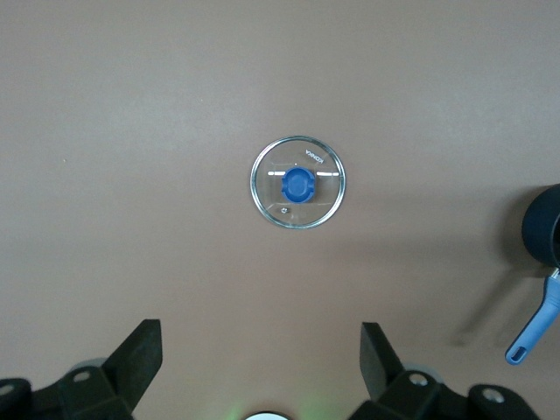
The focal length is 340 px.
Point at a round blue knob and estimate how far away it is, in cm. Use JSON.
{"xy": [298, 179], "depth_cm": 57.0}
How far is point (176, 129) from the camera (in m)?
0.617
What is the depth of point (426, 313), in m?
0.659
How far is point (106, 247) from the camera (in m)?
0.661
